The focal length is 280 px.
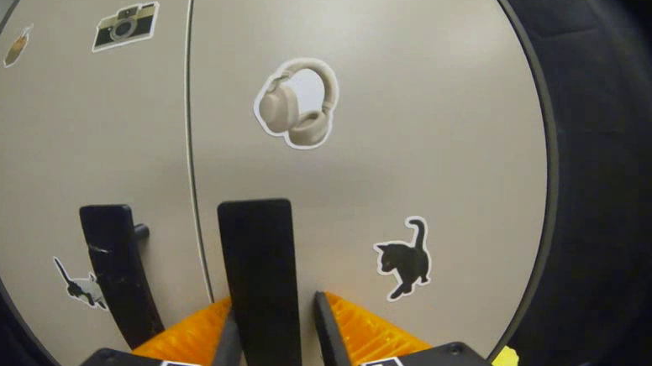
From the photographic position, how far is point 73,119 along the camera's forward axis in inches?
4.63

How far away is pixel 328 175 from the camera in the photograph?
0.149 metres

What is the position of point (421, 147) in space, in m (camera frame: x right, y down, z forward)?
(0.059, -0.024, 0.158)

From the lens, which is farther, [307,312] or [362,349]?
[307,312]

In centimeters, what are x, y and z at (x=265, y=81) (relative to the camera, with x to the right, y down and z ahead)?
(-3.2, -6.5, 13.9)

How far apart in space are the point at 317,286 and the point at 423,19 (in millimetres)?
218

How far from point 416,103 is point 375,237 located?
9.5cm

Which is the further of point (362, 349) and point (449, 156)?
point (449, 156)

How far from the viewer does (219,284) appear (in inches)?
5.73

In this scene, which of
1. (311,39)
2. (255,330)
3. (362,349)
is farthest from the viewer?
(311,39)

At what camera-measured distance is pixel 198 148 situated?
0.445 ft

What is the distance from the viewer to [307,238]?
15.0 cm

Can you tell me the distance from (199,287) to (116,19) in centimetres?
22.4

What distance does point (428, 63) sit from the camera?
15.6 centimetres

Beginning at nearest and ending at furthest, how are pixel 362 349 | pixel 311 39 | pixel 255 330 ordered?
pixel 362 349
pixel 255 330
pixel 311 39

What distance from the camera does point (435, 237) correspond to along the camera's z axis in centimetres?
16.5

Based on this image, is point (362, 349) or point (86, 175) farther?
point (86, 175)

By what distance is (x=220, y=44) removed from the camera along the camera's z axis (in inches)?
5.21

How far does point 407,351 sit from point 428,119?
0.467 ft

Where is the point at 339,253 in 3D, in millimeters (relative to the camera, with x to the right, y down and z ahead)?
(9, 47, 154)

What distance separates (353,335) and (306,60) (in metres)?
0.162

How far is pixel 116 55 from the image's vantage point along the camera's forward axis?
11.9 cm
